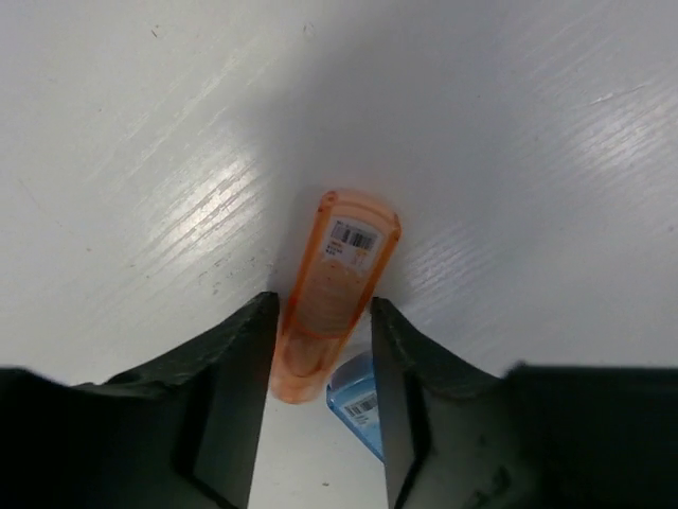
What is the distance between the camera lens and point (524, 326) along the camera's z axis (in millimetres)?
154

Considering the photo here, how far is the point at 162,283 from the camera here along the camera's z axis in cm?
14.8

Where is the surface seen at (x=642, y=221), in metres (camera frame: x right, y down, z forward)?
(0.101, -0.012, 0.137)

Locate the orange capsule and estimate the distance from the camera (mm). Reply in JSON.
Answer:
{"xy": [344, 256], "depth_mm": 133}

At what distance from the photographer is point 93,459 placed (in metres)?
0.046

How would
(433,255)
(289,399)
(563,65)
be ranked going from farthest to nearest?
(289,399) > (433,255) > (563,65)

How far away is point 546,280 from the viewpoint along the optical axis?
0.146 metres

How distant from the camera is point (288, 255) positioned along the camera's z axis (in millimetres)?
143

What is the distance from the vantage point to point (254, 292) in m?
0.149

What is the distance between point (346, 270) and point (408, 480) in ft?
0.242

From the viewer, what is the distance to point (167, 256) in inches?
5.67

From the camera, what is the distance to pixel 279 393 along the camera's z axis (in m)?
0.163

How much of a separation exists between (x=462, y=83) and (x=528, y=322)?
8.9 cm

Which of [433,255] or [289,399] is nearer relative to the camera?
[433,255]

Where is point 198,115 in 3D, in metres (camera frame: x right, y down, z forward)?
(-0.042, -0.043, 0.124)

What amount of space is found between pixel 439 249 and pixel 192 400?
0.323ft

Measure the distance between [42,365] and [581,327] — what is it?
21.0 cm
